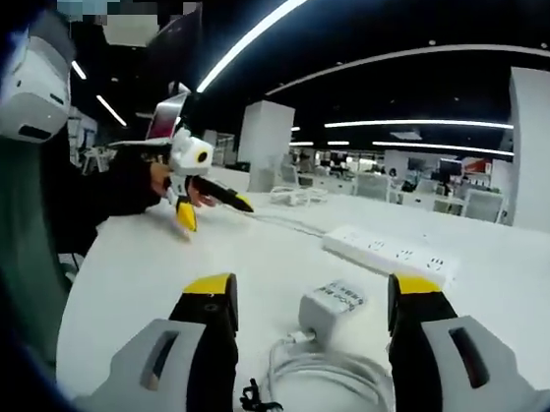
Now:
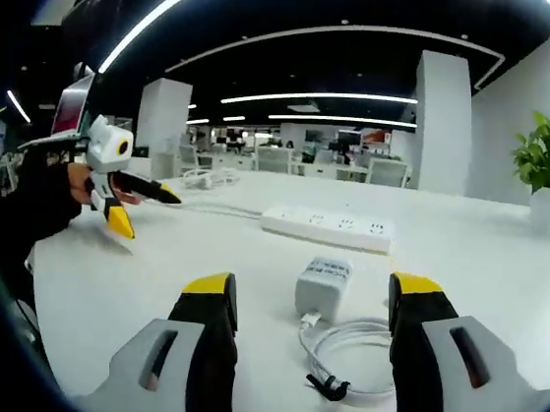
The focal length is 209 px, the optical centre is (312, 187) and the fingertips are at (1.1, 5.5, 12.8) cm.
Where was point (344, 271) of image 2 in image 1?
[355, 300]
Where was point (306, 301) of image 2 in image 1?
[306, 319]
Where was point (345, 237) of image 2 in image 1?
[399, 268]
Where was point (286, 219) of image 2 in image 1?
[346, 242]
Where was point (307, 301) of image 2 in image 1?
[307, 319]
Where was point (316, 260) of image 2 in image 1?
[336, 282]
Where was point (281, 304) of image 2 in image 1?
[290, 317]
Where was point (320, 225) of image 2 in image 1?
[377, 252]
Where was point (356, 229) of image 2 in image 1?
[413, 261]
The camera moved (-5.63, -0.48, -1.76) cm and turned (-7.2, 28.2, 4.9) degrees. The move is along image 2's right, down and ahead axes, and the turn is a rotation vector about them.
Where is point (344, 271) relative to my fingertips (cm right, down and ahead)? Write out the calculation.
Match in image 1: (355, 300)
Lens distortion: large, but it mostly cancels out here
Corrected for the turn = (355, 300) rotated by (7.2, -28.2, -4.9) degrees = (259, 269)
Parallax in x = 259 - 344 = -85 px
Pixels from centre = 259 - 312 = -53 px
Depth = (focal length · move right - pixels from centre · move ahead) / parallax = (209 · (-5.63) - (-53) · (-1.76)) / (-85) = (-1176.67 - 93.28) / (-85) = -1269.95 / (-85) = 14.9 cm
Right of the camera ≈ 2.4 cm
Down from the camera ≈ 6.4 cm
Offset = (right, down, depth) - fingertips = (2.4, 6.4, 14.9) - (1.1, 5.5, 12.8) = (1.3, 0.9, 2.1) cm
Is that point where the fingertips would close? no
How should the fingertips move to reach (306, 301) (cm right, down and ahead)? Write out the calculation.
Match in image 1: (306, 319)
Lens distortion: large, but it mostly cancels out here
Corrected for the turn = (306, 319) rotated by (7.2, -28.2, -4.9) degrees = (209, 303)
Parallax in x = 209 - 306 = -97 px
Pixels from centre = 209 - 312 = -103 px
Depth = (focal length · move right - pixels from centre · move ahead) / parallax = (209 · (-5.63) - (-103) · (-1.76)) / (-97) = (-1176.67 - 181.28) / (-97) = -1357.95 / (-97) = 14.0 cm
Right of the camera ≈ -0.5 cm
Down from the camera ≈ 8.6 cm
Offset = (right, down, depth) - fingertips = (-0.5, 8.6, 14.0) - (1.1, 5.5, 12.8) = (-1.6, 3.1, 1.2) cm
Is that point where the fingertips would close? no
